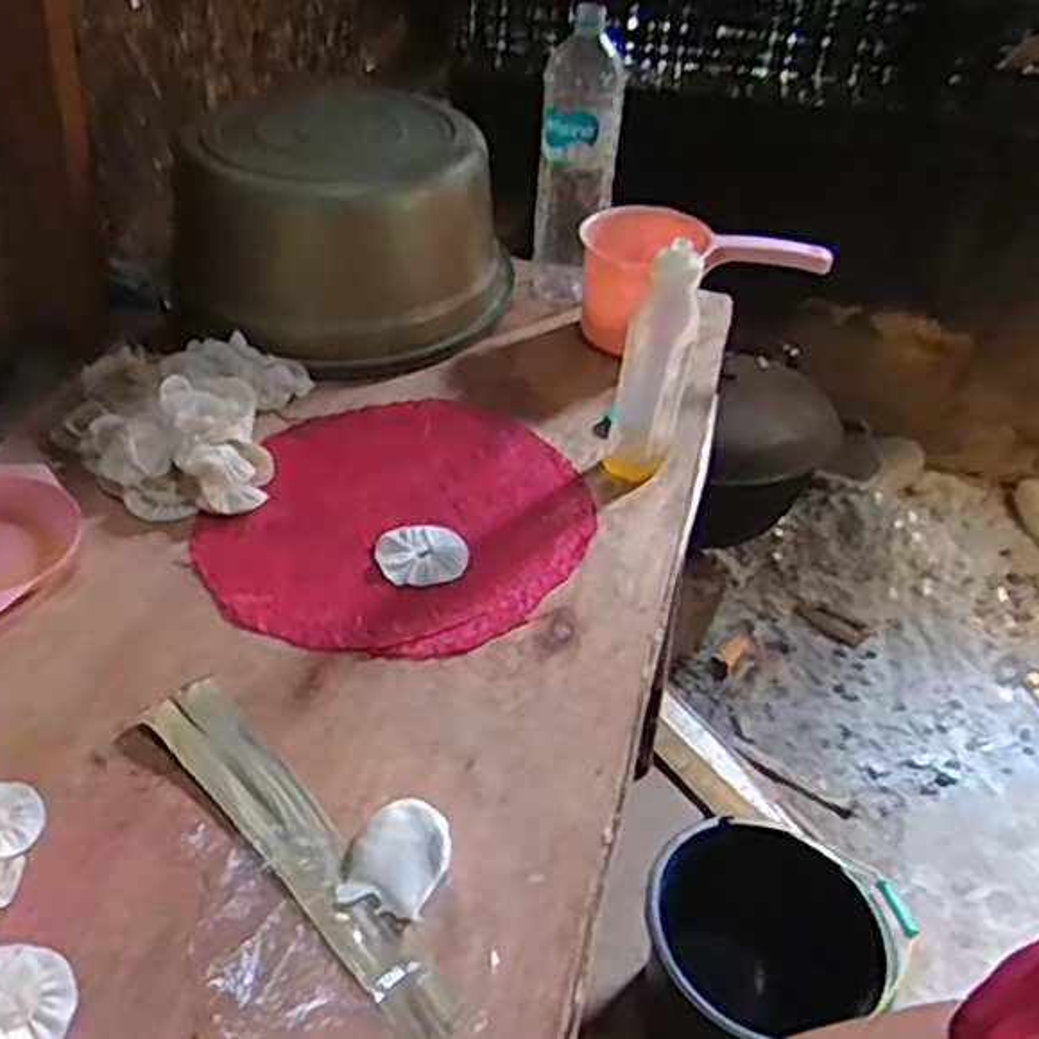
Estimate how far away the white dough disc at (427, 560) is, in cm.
86.8
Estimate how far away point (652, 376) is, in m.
0.867
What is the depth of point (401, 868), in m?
0.627
